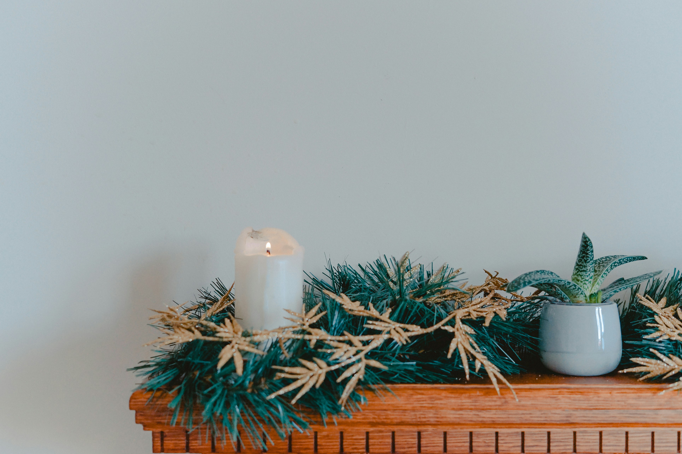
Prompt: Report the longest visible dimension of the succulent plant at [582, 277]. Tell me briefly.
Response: Somewhere around 6.4 in.

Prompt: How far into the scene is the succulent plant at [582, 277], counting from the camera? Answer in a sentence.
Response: I'd estimate 19.5 in.

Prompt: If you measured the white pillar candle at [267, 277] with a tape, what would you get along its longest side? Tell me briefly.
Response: Around 3.9 in long.

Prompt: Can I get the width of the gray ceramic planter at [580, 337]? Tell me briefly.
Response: 3.3 in wide.

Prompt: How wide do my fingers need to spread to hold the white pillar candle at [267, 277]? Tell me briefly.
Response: Somewhere near 2.6 in.

